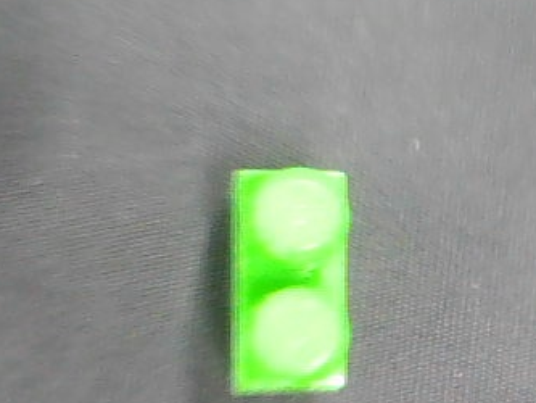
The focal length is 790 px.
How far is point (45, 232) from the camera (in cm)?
25.7
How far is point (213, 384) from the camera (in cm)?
26.2
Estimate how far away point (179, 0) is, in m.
0.263
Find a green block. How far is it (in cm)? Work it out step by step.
Pixel: (293, 281)
Edge pixels: (290, 168), (290, 392)
Span in pixels = 392 - 168 = 224 px
Real span ≈ 6.1 cm
Depth = focal length · real span / span in pixels = 790 · 6.1 / 224 = 21.5 cm
